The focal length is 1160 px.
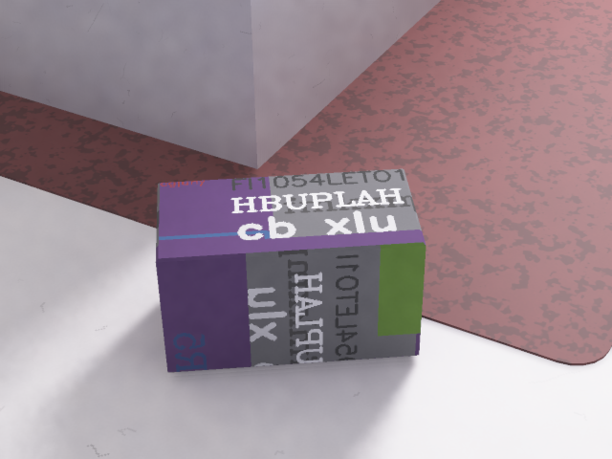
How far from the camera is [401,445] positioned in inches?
13.29

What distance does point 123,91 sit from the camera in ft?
1.544

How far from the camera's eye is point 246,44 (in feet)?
1.396

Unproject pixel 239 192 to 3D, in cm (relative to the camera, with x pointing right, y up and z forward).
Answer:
(-2.1, 1.2, 36.3)

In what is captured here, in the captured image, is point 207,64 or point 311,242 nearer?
point 311,242

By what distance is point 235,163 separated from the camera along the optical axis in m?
0.460

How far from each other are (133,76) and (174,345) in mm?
149

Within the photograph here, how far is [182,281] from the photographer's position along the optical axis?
0.340 metres

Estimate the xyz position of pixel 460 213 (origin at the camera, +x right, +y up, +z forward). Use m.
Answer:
(0.057, 0.006, 0.430)

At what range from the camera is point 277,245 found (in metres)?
0.340

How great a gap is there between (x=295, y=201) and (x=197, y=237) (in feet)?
0.113

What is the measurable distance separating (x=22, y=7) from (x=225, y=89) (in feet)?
0.324

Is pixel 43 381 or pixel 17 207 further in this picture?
pixel 17 207

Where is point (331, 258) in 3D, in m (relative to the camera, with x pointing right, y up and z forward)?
(0.007, -0.009, 0.340)

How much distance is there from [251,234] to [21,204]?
133mm

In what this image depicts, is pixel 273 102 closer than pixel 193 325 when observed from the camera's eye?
No

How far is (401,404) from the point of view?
35.1cm

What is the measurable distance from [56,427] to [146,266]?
8.0 centimetres

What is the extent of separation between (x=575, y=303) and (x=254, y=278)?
0.115 m

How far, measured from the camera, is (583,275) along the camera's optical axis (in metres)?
0.399

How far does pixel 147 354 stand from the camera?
1.216ft
